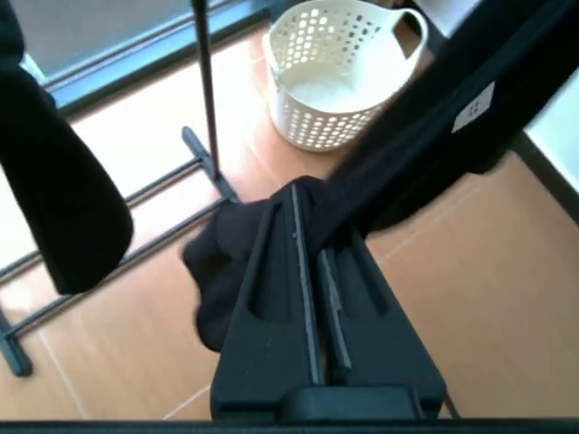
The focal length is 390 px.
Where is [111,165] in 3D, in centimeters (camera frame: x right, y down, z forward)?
(-58.7, -16.9, 127.0)

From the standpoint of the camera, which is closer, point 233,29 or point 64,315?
point 64,315

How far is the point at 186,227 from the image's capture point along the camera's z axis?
124.4cm

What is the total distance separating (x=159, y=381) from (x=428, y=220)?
1.004m

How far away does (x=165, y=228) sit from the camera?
123.8 cm

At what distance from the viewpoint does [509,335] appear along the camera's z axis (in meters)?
1.291

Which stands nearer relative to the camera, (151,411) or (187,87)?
(151,411)

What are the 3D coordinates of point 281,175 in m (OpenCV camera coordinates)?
(-0.029, -0.142, 1.340)

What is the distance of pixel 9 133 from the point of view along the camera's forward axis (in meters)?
0.295

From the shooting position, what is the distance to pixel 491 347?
1273mm

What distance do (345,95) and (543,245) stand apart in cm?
87.0

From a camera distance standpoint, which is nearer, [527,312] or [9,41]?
[9,41]

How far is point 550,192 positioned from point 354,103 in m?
0.783

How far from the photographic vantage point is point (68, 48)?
1198 mm

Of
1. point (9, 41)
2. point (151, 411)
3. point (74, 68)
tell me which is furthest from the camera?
point (74, 68)

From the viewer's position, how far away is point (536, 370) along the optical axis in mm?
1267

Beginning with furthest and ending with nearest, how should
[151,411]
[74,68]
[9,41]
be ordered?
[74,68] > [151,411] > [9,41]

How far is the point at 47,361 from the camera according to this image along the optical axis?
1.088 m

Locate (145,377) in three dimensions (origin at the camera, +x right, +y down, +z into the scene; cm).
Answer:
(-41.7, 46.5, 111.2)

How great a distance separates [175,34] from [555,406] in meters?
1.754

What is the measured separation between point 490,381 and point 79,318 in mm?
1271

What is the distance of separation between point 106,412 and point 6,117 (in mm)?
1040

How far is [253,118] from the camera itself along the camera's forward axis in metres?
1.387
